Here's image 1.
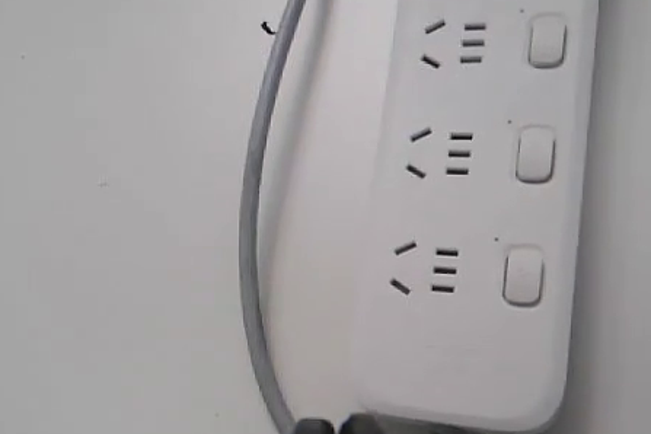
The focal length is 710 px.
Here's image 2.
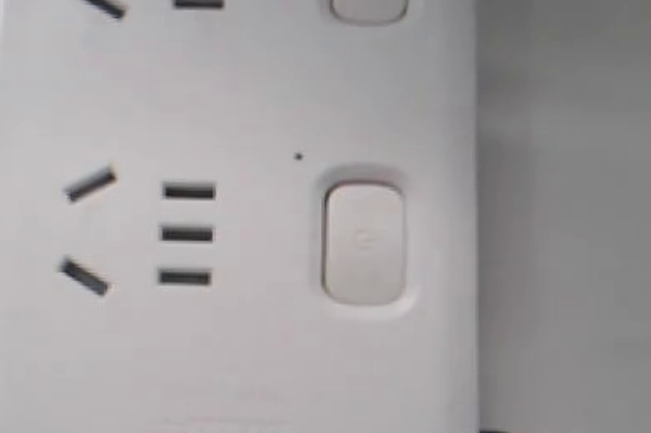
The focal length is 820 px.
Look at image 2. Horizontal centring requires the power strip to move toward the right.
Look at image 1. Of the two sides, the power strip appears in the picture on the right.
